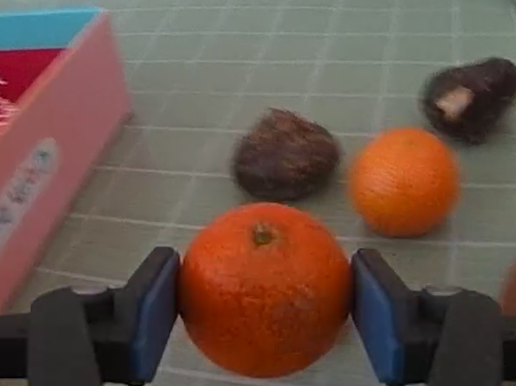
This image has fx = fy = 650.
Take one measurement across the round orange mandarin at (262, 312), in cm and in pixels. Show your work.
Physical size ≈ 3.4 cm
Edge pixels: (256, 377), (274, 203)
Apparent size = √((274 - 256)² + (377 - 203)²) = 175 px
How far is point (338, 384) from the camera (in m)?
0.174
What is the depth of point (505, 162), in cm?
24.6
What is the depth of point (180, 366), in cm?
18.6
